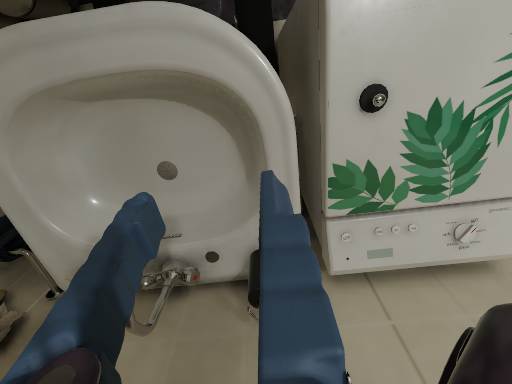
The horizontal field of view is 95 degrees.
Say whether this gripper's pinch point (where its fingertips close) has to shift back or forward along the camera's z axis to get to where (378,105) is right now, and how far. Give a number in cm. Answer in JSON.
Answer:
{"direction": "forward", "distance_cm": 18.1}

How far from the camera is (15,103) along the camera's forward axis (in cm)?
43.5

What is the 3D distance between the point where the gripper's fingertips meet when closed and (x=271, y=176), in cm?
2.5

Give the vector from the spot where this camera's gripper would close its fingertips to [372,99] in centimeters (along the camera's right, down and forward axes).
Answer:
(18.7, -15.3, 19.4)

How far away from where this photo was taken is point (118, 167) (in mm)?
632

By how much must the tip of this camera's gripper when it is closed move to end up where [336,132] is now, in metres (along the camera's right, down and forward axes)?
(0.139, -0.107, 0.228)

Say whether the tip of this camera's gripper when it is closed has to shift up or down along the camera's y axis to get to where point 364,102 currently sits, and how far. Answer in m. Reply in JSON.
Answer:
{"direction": "up", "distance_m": 0.149}

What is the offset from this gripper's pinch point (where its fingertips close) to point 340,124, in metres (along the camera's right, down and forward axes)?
(0.144, -0.119, 0.221)

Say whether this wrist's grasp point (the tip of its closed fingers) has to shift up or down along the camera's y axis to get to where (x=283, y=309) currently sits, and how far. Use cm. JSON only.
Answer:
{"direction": "down", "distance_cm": 3.6}

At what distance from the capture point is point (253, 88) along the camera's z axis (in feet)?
1.372

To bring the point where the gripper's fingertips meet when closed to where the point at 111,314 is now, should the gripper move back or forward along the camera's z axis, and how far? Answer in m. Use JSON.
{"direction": "back", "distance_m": 0.090}

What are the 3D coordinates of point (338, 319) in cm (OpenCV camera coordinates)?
(17.4, 26.9, 49.4)

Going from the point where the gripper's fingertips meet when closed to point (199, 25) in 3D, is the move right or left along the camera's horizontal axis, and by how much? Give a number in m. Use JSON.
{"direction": "left", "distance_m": 0.096}

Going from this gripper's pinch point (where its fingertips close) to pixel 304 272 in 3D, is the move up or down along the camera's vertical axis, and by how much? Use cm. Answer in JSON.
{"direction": "down", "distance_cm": 2.9}

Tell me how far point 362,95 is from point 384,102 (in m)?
0.041

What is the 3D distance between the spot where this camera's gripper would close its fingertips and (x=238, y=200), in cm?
43.5

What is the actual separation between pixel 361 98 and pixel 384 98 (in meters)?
0.034

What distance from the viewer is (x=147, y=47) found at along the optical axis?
0.391 metres

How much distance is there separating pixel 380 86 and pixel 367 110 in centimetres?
3.9

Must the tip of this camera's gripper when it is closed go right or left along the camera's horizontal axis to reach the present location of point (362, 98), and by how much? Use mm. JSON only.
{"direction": "right", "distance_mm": 171}
